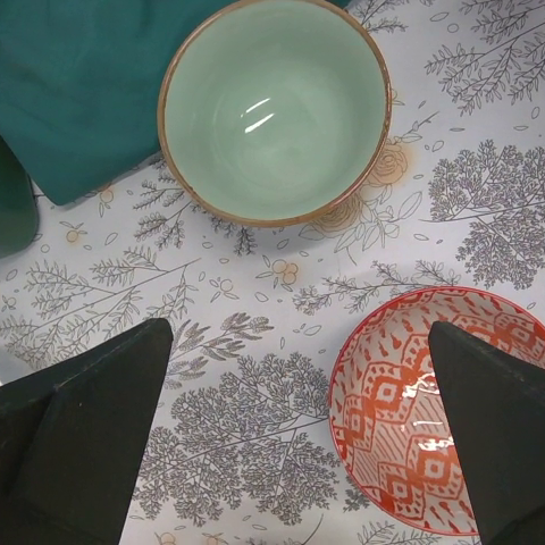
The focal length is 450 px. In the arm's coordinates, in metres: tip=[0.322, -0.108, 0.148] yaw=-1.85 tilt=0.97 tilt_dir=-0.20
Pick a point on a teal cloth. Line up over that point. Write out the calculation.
Teal cloth: pixel (70, 70)
Spot straight below the gripper: (327, 323)
Error right in the picture ~ -0.150 m
Error up in the picture ~ 0.150 m
Picture right, in the arm's axes = (cos(yaw), sin(yaw)) = (cos(-1.85), sin(-1.85)) = (-0.276, -0.961)
Picture up, in the arm's axes = (-sin(yaw), cos(yaw)) = (0.961, -0.276)
Move = error right * picture right + error up * picture up = -0.150 * (-0.276, -0.961) + 0.150 * (0.961, -0.276) = (0.186, 0.103) m
Target = tip + move = (0.322, -0.108) + (0.186, 0.103) = (0.508, -0.005) m
Length of the move = sqrt(0.186**2 + 0.103**2) = 0.213 m
Lined up to begin with (within 0.02 m)? 0.213 >= 0.02, so no
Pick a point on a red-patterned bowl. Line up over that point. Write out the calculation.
Red-patterned bowl: pixel (392, 436)
Spot straight below the gripper: (327, 323)
Error right in the picture ~ 0.037 m
Error up in the picture ~ -0.064 m
Picture right, in the arm's axes = (cos(yaw), sin(yaw)) = (cos(-1.85), sin(-1.85)) = (-0.276, -0.961)
Picture up, in the arm's axes = (-sin(yaw), cos(yaw)) = (0.961, -0.276)
Move = error right * picture right + error up * picture up = 0.037 * (-0.276, -0.961) + (-0.064) * (0.961, -0.276) = (-0.072, -0.018) m
Target = tip + move = (0.322, -0.108) + (-0.072, -0.018) = (0.250, -0.126) m
Length of the move = sqrt((-0.072)**2 + (-0.018)**2) = 0.074 m
Lined up to begin with (within 0.02 m)? 0.074 >= 0.02, so no
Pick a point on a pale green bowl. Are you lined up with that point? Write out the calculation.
Pale green bowl: pixel (275, 97)
Spot straight below the gripper: (327, 323)
Error right in the picture ~ -0.027 m
Error up in the picture ~ 0.130 m
Picture right, in the arm's axes = (cos(yaw), sin(yaw)) = (cos(-1.85), sin(-1.85)) = (-0.276, -0.961)
Picture up, in the arm's axes = (-sin(yaw), cos(yaw)) = (0.961, -0.276)
Move = error right * picture right + error up * picture up = -0.027 * (-0.276, -0.961) + 0.130 * (0.961, -0.276) = (0.132, -0.010) m
Target = tip + move = (0.322, -0.108) + (0.132, -0.010) = (0.454, -0.118) m
Length of the move = sqrt(0.132**2 + (-0.010)**2) = 0.132 m
Lined up (within 0.02 m)? 0.132 >= 0.02, so no
